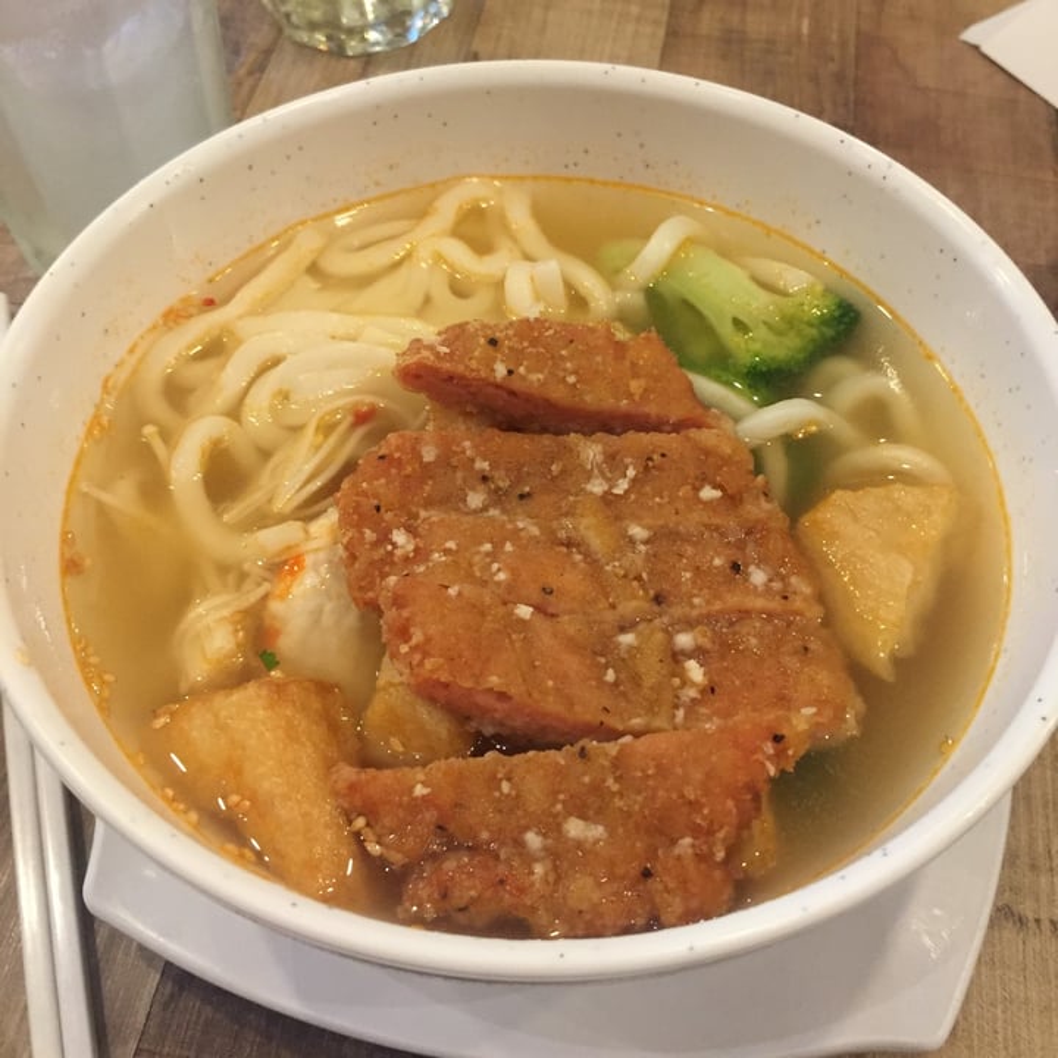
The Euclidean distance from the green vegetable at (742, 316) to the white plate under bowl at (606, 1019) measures 16 cm.
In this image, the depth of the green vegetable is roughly 39 cm.
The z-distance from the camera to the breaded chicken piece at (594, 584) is 32 cm.
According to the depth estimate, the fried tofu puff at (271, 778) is 31 cm from the camera.
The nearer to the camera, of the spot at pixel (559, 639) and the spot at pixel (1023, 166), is the spot at pixel (559, 639).
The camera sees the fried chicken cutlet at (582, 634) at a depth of 31 cm.
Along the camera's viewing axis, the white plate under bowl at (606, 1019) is 31 cm out.
